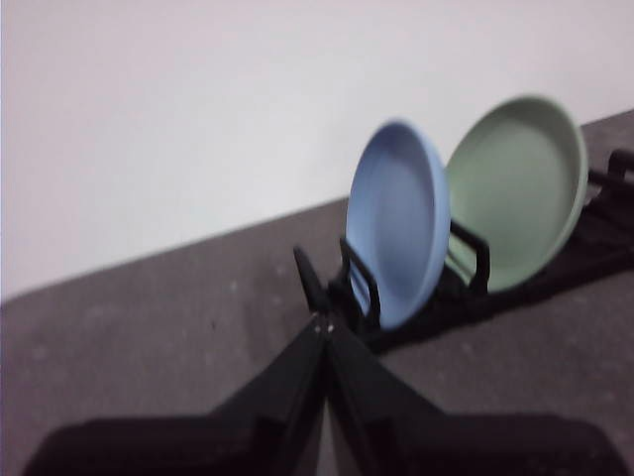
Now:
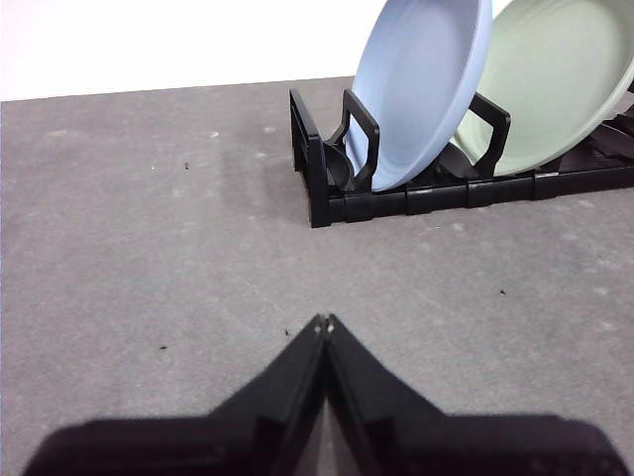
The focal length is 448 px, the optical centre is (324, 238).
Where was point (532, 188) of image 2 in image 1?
[525, 295]
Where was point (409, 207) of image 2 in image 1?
[419, 334]
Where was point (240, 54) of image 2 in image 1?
[244, 201]
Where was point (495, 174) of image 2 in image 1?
[489, 291]
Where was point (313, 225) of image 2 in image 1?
hidden
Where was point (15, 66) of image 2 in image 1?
[51, 254]
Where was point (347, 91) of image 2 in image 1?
[342, 239]
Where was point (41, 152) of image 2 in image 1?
[84, 335]
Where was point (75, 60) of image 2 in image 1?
[103, 238]
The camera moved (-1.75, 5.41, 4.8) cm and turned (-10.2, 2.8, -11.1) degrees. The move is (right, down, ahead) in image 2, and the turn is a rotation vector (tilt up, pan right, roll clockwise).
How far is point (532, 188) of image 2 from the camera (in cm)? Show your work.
Match in image 1: (525, 295)
Lens distortion: small
Corrected for the turn = (525, 295) rotated by (10.2, -2.8, 11.1) degrees = (490, 249)
Parallax in y = 249 − 188 = 61 px
Pixels from centre = 249 − 238 = 11 px
Depth = (focal length × move down − pixels from centre × move ahead) / parallax = (448 × 5.41 − 11 × 4.8) / 61 = (2423.68 − 52.8) / 61 = 2370.88 / 61 = 38.9 cm
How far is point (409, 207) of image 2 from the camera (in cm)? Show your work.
Match in image 1: (419, 334)
Lens distortion: small
Corrected for the turn = (419, 334) rotated by (10.2, -2.8, 11.1) degrees = (382, 267)
Parallax in y = 267 − 207 = 60 px
Pixels from centre = 267 − 238 = 29 px
Depth = (focal length × move down − pixels from centre × move ahead) / parallax = (448 × 5.41 − 29 × 4.8) / 60 = (2423.68 − 139.2) / 60 = 2284.48 / 60 = 38.1 cm
